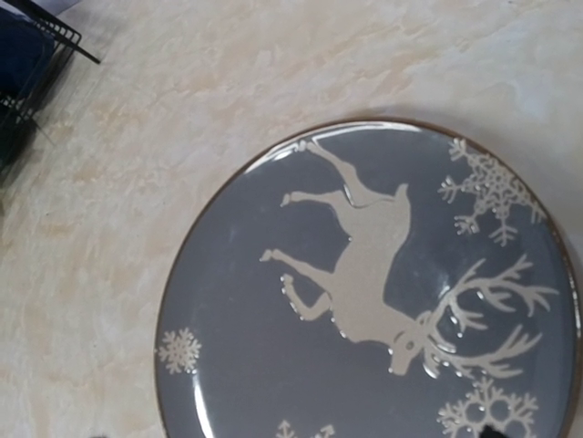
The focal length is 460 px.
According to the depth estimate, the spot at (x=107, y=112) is 41.3 cm from the camera.
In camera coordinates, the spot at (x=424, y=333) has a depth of 19.3 cm.
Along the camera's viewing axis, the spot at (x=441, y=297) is 19.3 cm out.
